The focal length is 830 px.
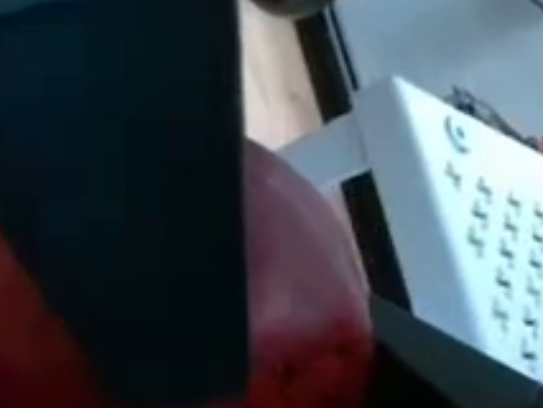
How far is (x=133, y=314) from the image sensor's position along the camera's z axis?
7.1cm

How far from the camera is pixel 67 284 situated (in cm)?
6.8

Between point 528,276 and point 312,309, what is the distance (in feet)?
0.43

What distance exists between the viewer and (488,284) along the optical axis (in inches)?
7.24

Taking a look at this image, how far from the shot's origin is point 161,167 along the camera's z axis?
64 mm

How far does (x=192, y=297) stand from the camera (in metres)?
0.07

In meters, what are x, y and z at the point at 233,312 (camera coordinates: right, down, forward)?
(-0.004, 0.009, 0.073)

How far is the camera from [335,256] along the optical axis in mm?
86

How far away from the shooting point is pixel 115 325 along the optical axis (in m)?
0.07

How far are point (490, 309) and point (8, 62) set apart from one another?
0.14 m

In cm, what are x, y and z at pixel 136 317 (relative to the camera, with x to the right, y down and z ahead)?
(-1.2, 1.0, 7.1)

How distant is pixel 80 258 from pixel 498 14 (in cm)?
386.0

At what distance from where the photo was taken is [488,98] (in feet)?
10.38

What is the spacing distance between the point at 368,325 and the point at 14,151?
0.143 ft

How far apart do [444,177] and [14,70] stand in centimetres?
14.5

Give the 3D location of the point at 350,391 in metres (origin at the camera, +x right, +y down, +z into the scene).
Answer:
(0.007, 0.019, 0.087)

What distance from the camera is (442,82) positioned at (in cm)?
290.2
